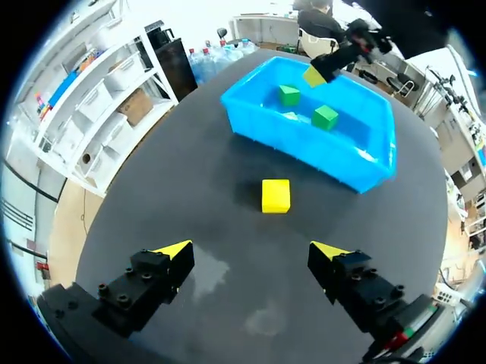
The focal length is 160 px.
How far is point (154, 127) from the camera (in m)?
1.308
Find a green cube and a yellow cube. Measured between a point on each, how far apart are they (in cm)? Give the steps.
Green cube: at (289, 94), depth ≈ 23.4 cm
Yellow cube: at (276, 189), depth ≈ 17.2 cm
Gap across the image ≈ 16.4 cm
Depth gap = 23.4 - 17.2 = 6.2 cm
Total distance = √(gap across the image² + depth gap²) = √(16.4² + 6.2²) = 17.5 cm
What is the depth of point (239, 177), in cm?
21.7
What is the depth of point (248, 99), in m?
0.221
